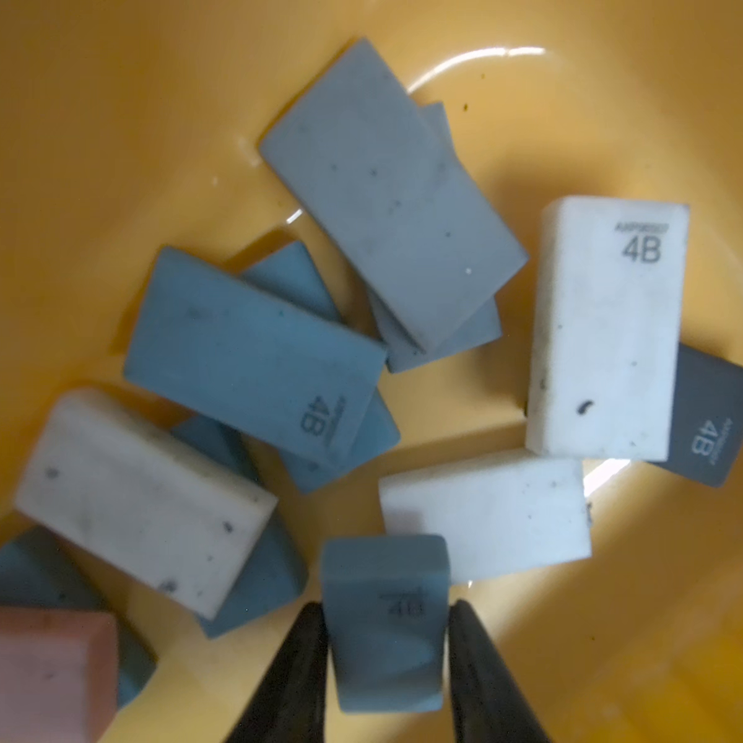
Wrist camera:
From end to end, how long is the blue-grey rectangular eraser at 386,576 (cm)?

3.7 cm.

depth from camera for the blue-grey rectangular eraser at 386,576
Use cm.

7.9 cm.

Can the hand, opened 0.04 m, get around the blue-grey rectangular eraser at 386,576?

Yes.

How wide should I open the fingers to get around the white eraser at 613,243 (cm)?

2.7 cm.

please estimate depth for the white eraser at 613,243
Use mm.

78 mm.

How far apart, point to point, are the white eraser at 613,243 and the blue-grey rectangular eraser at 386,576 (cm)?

7.2 cm.

